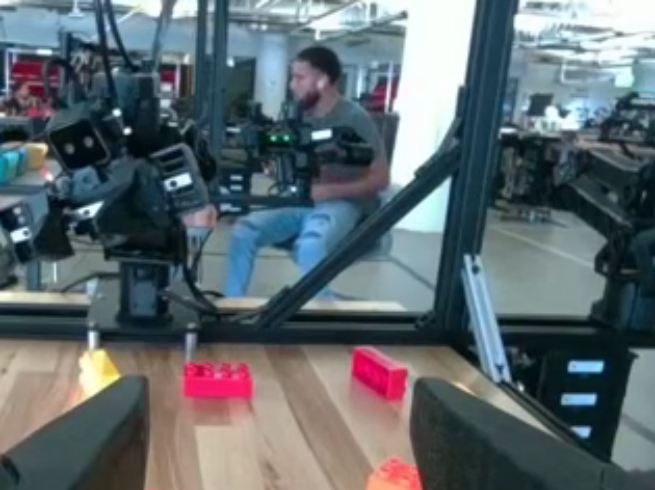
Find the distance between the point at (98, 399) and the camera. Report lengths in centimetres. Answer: 8.9 centimetres.
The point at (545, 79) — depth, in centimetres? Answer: 504.0 centimetres.
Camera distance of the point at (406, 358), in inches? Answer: 30.1 inches.
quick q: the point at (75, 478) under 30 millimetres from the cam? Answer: No.
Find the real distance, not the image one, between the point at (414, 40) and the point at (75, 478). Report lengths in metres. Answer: 4.486 metres.
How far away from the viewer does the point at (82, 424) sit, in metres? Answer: 0.080 metres.
